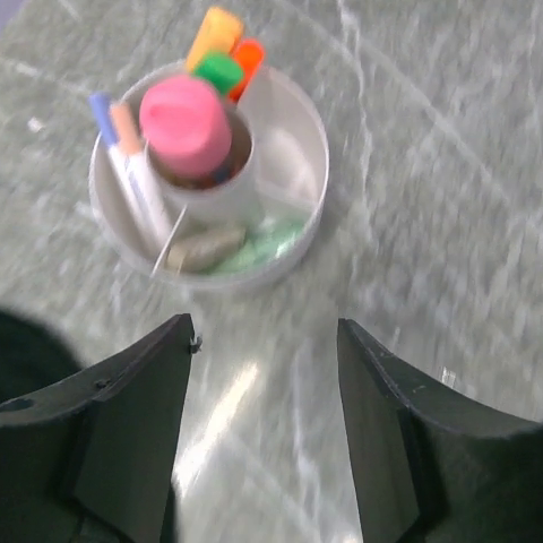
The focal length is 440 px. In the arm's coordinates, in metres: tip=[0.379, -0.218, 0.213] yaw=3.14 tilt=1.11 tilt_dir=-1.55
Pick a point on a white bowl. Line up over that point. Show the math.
White bowl: at (285, 123)
Where the gripper would land: (288, 355)
Error right in the picture ≈ -0.002 m
Error up in the picture ≈ 0.169 m
Picture right, in the arm's axes = (cos(yaw), sin(yaw)) = (cos(3.14), sin(3.14)) = (-1.000, 0.002)
Picture up, in the arm's axes = (-sin(yaw), cos(yaw)) = (-0.002, -1.000)
Move = error right · picture right + error up · picture up = -0.002 · (-1.000, 0.002) + 0.169 · (-0.002, -1.000) = (0.002, -0.169) m
Goal = tip + move = (0.379, -0.218) + (0.002, -0.169) = (0.381, -0.387) m
Distance to move = √(0.002² + (-0.169)²) = 0.169 m
Lined up before moving (within 0.02 m)? 0.169 ≥ 0.02, so no
